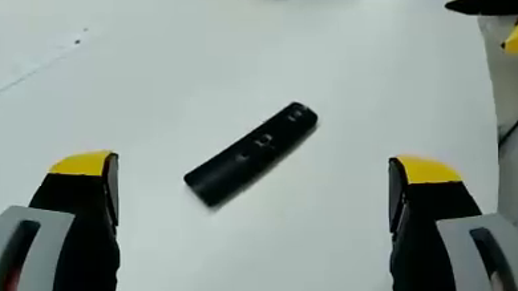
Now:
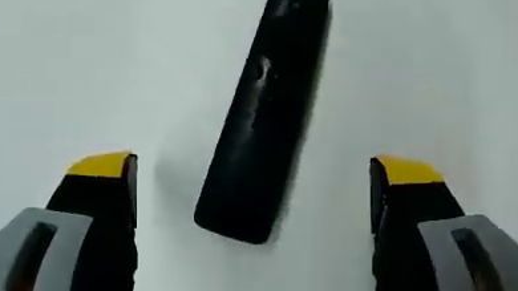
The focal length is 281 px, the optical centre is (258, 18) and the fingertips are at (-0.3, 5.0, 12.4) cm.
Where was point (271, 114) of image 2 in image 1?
[253, 161]
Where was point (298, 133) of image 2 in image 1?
[249, 179]
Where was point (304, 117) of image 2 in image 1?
[259, 174]
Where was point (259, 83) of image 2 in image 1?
[260, 143]
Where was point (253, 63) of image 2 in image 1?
[257, 133]
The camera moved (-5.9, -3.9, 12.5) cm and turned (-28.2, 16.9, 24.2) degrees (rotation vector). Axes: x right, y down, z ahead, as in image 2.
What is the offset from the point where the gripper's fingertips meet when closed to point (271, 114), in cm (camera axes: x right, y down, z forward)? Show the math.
Same point in image 1: (253, 161)
Lens distortion: too large to triangulate
Estimated depth ~ 13.1 cm
Right of the camera = (x - centre x) * depth / focal length = (271 - 258) * 13.1 / 281 = 0.6 cm
Down from the camera = (y - centre y) * depth / focal length = (114 - 18) * 13.1 / 281 = 4.5 cm
Offset = (right, down, depth) - fingertips = (0.6, 4.5, 13.1) - (-0.3, 5.0, 12.4) = (0.9, -0.5, 0.7) cm
Between the fingers? maybe
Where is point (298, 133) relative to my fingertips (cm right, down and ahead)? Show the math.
Same point in image 1: (249, 179)
Lens distortion: too large to triangulate
Estimated depth ~ 13.0 cm
Right of the camera ~ 2.0 cm
Down from the camera ~ 5.7 cm
Offset = (right, down, depth) - fingertips = (2.0, 5.7, 13.0) - (-0.3, 5.0, 12.4) = (2.3, 0.7, 0.6) cm
Between the fingers? maybe
